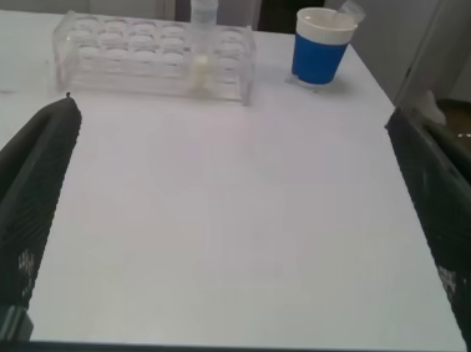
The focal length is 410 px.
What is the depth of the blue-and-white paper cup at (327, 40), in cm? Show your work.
Real size: about 10.1 cm
Edge pixels: (323, 83), (330, 9)
Apparent size = sqrt((330 - 323)^2 + (83 - 9)^2) = 74 px
Distance from the camera = focal length * real size / apparent size = 410 * 10.1 / 74 = 56.0 cm
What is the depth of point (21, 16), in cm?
67.0
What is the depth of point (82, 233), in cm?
33.1
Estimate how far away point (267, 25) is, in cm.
280.1
